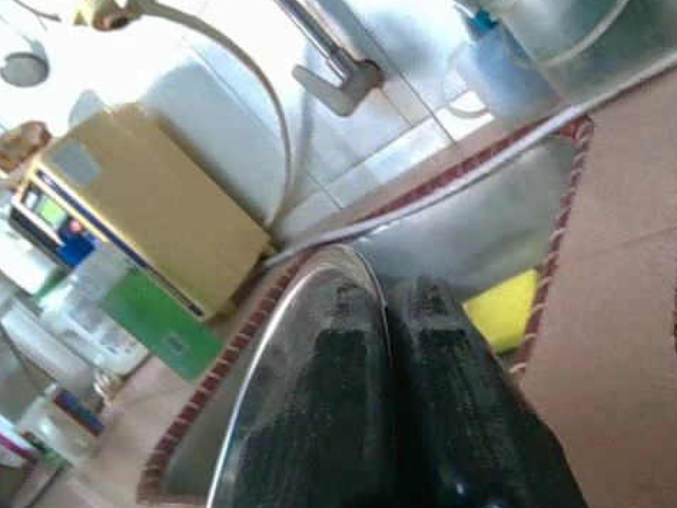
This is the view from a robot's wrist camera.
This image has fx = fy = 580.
Out of pixel (495, 377) and pixel (368, 80), closest to the camera is pixel (495, 377).
From the viewpoint of this photo, pixel (447, 133) is 582mm away.
The range from the camera to pixel (281, 96) is 648mm.
In this image, the depth of pixel (647, 375) is roughly 192mm.
